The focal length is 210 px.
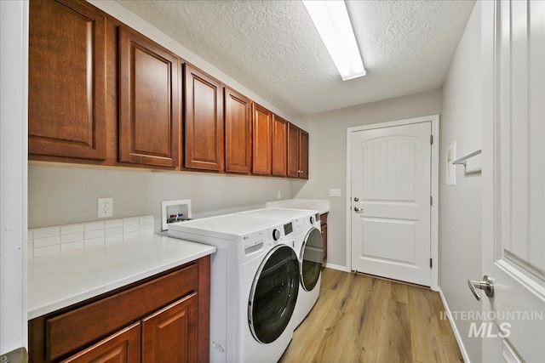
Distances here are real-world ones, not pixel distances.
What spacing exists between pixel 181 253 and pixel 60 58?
101 cm

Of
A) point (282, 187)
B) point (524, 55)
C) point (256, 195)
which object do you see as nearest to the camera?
point (524, 55)

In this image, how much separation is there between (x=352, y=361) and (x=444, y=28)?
239 cm

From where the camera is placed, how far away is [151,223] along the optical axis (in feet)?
5.07

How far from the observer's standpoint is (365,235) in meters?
2.83

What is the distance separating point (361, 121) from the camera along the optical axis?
2881mm

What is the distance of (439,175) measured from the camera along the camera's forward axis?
2396mm

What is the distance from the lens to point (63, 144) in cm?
90

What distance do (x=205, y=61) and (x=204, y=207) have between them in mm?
1306

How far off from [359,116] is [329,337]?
8.34ft

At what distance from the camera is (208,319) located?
1197 millimetres

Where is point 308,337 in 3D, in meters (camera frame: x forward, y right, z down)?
(1.71, 0.29, 1.25)

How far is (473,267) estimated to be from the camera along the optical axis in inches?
52.2

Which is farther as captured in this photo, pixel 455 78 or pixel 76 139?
pixel 455 78

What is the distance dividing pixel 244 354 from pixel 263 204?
1766 millimetres

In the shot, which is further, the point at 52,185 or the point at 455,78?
the point at 455,78

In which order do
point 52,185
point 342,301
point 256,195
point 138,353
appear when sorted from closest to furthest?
point 138,353
point 52,185
point 342,301
point 256,195

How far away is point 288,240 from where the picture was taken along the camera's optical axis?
1589mm

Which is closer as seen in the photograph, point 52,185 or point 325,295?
point 52,185

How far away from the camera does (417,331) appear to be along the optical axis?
1.78 m

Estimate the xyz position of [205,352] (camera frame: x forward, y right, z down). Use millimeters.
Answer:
(1170, -364, 933)

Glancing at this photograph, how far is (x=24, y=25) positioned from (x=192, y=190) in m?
1.55

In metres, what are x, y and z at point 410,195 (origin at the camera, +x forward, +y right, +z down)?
(2.56, 1.65, 0.16)
